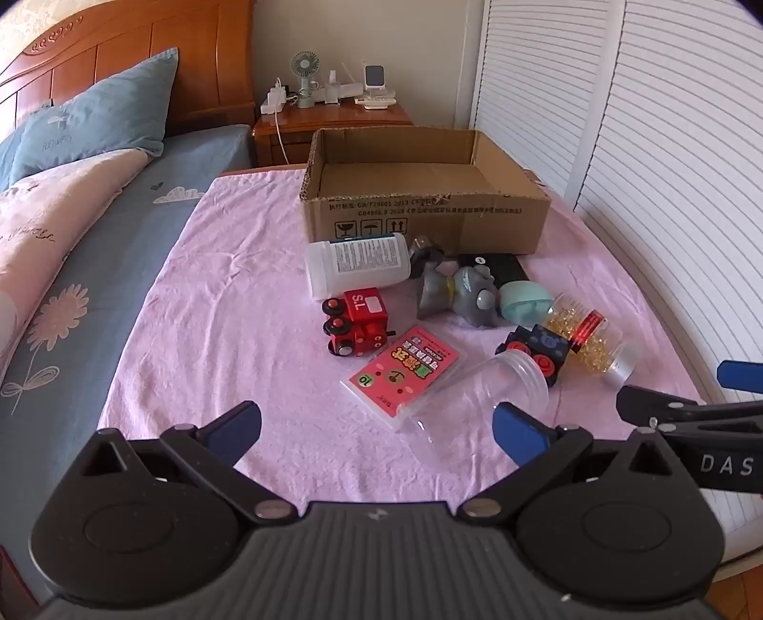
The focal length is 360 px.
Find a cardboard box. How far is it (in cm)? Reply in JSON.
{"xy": [459, 201], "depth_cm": 31.5}
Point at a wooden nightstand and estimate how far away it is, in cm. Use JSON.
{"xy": [298, 123], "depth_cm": 90.2}
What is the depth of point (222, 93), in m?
0.923
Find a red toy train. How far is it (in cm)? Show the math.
Location: (356, 325)
Endpoints: (344, 293), (366, 353)
Span in pixels = √((366 − 344)² + (353 − 293)²) = 64 px
Physical span ≈ 5.2 cm
Distance = focal length × physical span ÷ span in pixels = 360 × 5.2 ÷ 64 = 29.2 cm
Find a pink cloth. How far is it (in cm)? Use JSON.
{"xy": [229, 324], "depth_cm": 30.2}
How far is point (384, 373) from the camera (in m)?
0.259
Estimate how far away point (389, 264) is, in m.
0.284
